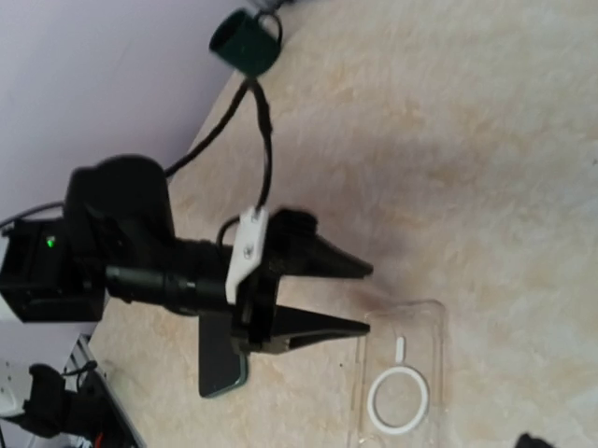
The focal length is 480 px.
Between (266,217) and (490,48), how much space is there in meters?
0.324

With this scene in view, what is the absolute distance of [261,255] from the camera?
28.5cm

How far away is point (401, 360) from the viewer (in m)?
0.380

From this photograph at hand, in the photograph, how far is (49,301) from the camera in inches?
13.15

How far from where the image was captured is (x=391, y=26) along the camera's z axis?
0.582 meters

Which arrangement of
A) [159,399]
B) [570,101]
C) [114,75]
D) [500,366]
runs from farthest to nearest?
[114,75]
[159,399]
[570,101]
[500,366]

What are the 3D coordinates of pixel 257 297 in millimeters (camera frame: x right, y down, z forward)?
(-26, 51, 332)

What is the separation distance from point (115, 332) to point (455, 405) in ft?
1.899

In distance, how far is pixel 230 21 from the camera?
2.465 ft

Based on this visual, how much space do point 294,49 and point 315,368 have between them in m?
0.502

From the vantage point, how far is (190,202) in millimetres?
742

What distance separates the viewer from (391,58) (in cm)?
55.4

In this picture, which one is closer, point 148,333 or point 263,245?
point 263,245

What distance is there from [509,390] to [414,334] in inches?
3.70

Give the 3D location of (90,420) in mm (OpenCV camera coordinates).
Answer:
(-288, 276, 613)

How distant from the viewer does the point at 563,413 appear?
10.92 inches

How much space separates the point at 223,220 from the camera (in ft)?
2.144

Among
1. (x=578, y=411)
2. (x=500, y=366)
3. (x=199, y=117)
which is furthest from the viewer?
(x=199, y=117)

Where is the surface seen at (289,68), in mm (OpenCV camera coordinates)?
(-8, -239, 712)

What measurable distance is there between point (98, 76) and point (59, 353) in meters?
0.506

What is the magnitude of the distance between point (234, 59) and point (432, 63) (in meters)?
0.348

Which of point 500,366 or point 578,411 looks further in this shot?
point 500,366

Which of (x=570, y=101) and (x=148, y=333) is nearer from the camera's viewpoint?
(x=570, y=101)
